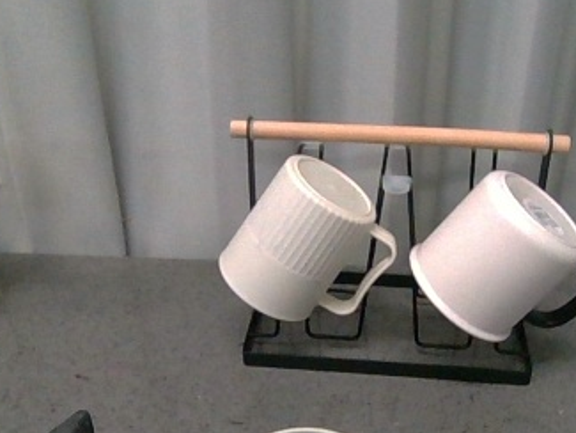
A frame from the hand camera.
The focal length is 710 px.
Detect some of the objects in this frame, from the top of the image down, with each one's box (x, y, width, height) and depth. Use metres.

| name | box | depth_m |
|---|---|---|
| black metal dish rack | [243, 119, 312, 266] | 0.597 |
| white mug | [218, 154, 179, 167] | 0.488 |

